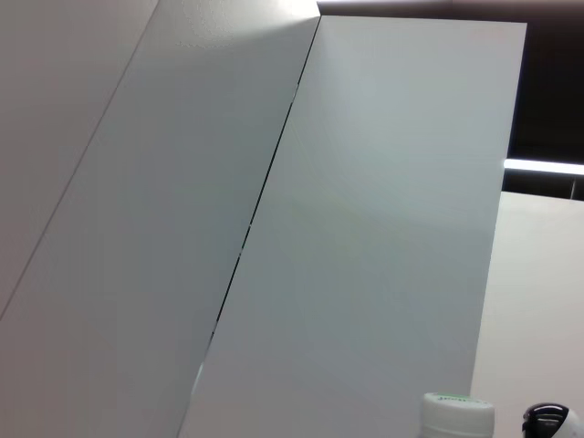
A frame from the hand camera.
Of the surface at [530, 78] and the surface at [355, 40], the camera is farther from the surface at [530, 78].
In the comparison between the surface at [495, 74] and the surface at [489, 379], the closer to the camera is the surface at [495, 74].
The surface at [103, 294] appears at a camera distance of 664 mm.
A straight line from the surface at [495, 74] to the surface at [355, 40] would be 285 mm long.
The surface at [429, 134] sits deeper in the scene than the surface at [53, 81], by 437 mm.
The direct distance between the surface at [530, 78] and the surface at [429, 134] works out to 3168 mm.
